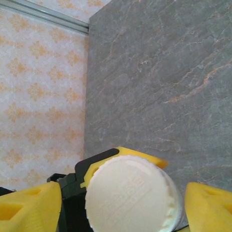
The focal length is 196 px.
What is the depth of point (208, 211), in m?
0.070
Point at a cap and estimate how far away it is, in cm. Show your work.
Position in the image: (130, 200)
Endpoints: (85, 197), (181, 197)
Apparent span = 181 - 85 = 96 px
Actual span ≈ 4.9 cm
Distance = focal length · actual span / apparent span = 196 · 4.9 / 96 = 10.0 cm
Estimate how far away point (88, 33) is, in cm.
74.7
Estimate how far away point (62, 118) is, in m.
0.702
